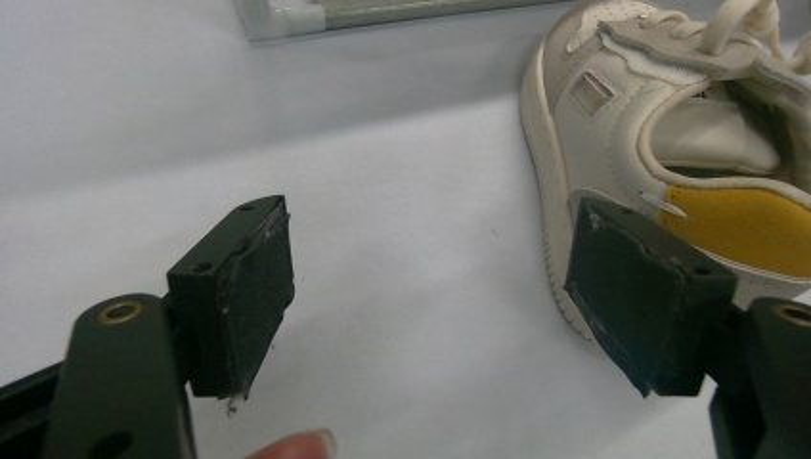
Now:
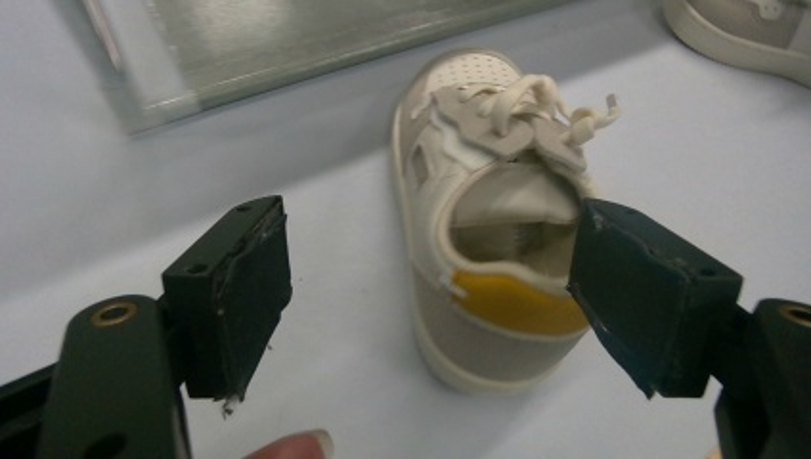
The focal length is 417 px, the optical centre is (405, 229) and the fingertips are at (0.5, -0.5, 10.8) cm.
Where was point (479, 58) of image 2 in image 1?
[635, 4]
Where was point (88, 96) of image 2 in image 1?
out of view
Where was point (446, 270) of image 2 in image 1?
[654, 187]
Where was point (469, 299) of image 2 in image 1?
[685, 220]
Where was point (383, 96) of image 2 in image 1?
[510, 44]
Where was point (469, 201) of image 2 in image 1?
[662, 126]
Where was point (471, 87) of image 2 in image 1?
[652, 16]
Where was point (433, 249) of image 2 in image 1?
[631, 166]
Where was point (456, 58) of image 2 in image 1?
[610, 2]
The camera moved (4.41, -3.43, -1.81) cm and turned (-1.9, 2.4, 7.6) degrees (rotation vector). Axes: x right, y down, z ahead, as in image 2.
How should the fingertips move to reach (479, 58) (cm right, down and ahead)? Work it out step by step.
Same point in image 1: (635, 4)
Lens distortion: small
With the camera's turn undone = (635, 4) rotated by (1.9, -2.4, -7.6) degrees = (585, -37)
Disparity in x = 585 - 479 = 106 px
Pixels from centre = 585 - 405 = 180 px
Depth = (focal length · move right - pixels from centre · move ahead) / disparity = (417 · 4.41 - 180 · (-1.81)) / 106 = (1838.97 - (-325.8)) / 106 = 2164.77 / 106 = 20.4 cm
Right of the camera = (x - centre x) · depth / focal length = (479 - 405) · 20.4 / 417 = 3.6 cm
Down from the camera = (y - centre y) · depth / focal length = (58 - 229) · 20.4 / 417 = -8.4 cm
From the fingertips = (right, down, depth) - fingertips = (3.6, -8.4, 20.4) - (0.5, -0.5, 10.8) = (3.1, -7.9, 9.6) cm
If I closed now, would that point be between the fingertips? no
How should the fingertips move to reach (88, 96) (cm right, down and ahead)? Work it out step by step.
Same point in image 1: out of view, so can't triangulate
Depth by eye ≈ 20.5 cm
Right of the camera ≈ -15.8 cm
Down from the camera ≈ -6.6 cm
From the fingertips = (right, down, depth) - fingertips = (-15.8, -6.6, 20.5) - (0.5, -0.5, 10.8) = (-16.3, -6.1, 9.7) cm
If I closed now, would that point be between the fingertips? no
